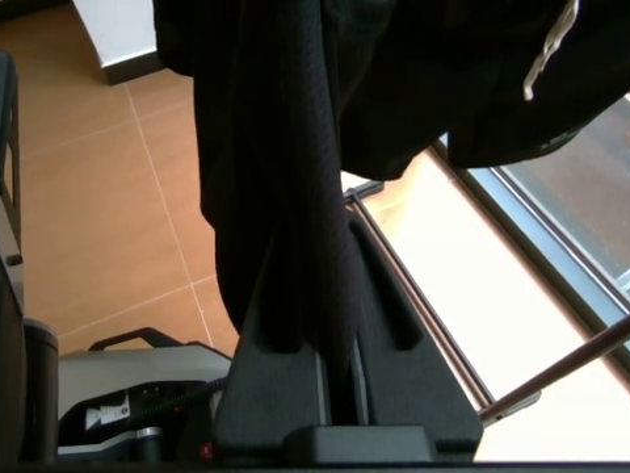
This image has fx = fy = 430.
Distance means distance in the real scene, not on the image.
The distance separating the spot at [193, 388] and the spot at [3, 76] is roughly 726 mm.
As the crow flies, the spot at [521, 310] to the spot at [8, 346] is 1146 mm.
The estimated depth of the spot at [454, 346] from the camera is 1102 mm.
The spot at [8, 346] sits 329 mm from the camera.
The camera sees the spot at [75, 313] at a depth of 1208 mm.
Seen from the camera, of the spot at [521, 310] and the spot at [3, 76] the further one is the spot at [521, 310].
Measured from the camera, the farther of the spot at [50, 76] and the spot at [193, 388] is the spot at [50, 76].
